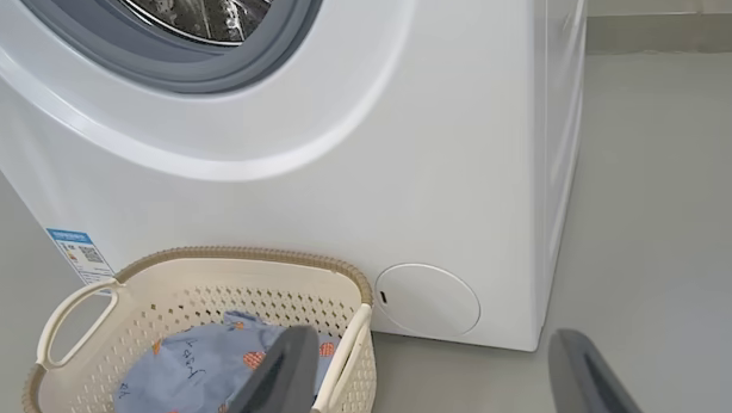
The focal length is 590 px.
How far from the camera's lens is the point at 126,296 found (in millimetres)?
591

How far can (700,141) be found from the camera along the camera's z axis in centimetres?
79.4

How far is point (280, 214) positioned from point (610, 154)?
504mm

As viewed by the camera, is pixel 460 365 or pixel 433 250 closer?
pixel 433 250

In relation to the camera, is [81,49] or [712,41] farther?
[712,41]

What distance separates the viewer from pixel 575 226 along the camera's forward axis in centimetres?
69.9

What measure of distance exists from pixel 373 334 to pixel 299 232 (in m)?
0.153

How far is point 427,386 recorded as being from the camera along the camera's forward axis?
1.832 ft

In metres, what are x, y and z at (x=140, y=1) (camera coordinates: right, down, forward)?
(-0.203, -0.183, 0.559)

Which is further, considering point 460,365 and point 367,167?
point 460,365

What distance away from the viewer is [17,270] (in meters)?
0.863

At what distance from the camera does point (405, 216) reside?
0.487 meters

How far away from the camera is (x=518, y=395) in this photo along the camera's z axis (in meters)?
0.529

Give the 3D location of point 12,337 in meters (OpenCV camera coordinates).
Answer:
(-0.438, 0.163, 0.750)

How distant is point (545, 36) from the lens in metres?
0.379

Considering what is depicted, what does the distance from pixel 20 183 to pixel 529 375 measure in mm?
569

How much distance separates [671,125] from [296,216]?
604 mm

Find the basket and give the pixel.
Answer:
(69, 411)
